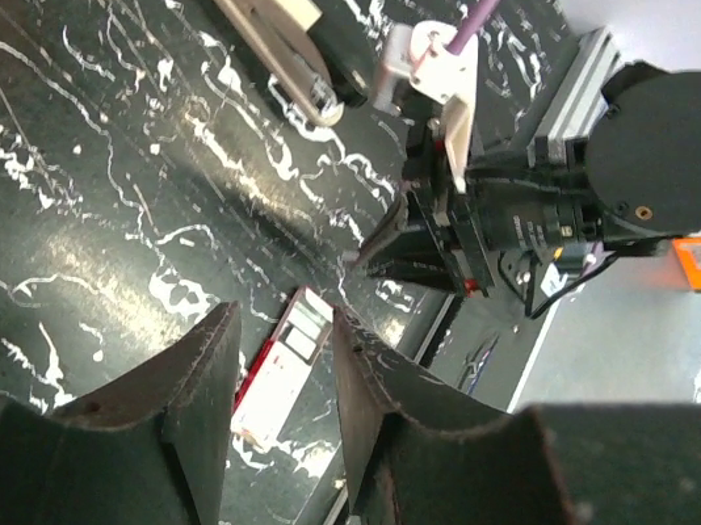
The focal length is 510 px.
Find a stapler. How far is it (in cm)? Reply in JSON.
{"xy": [302, 45], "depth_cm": 35.8}
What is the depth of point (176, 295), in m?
0.34
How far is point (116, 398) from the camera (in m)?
0.08
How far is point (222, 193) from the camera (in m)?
0.36
